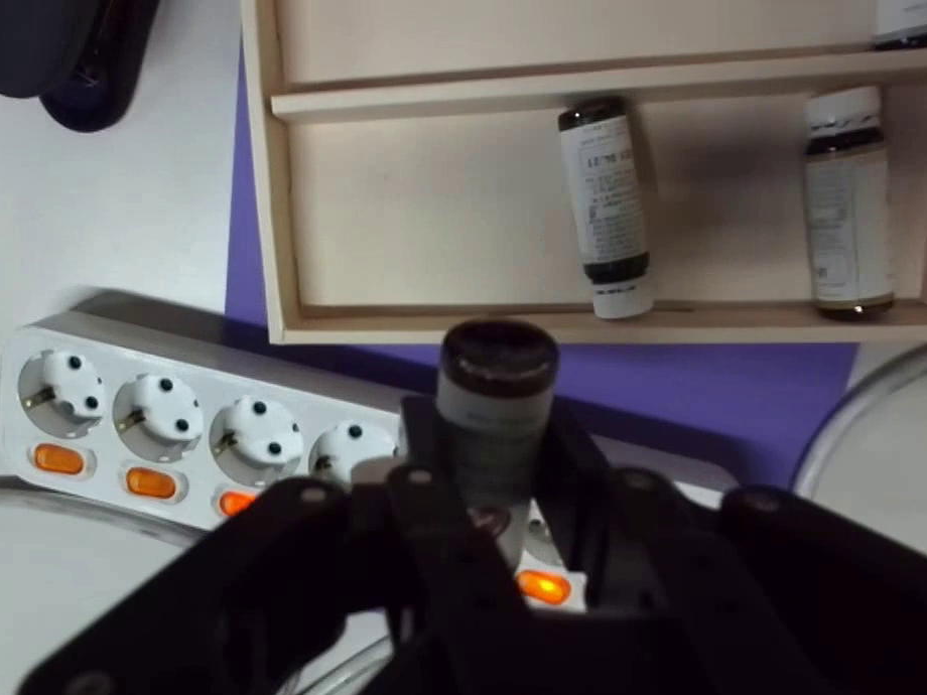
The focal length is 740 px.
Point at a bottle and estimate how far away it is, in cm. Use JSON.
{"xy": [846, 172], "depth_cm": 25.8}
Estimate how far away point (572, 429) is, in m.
0.151
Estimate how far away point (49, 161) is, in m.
0.322
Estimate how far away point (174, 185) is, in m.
0.317
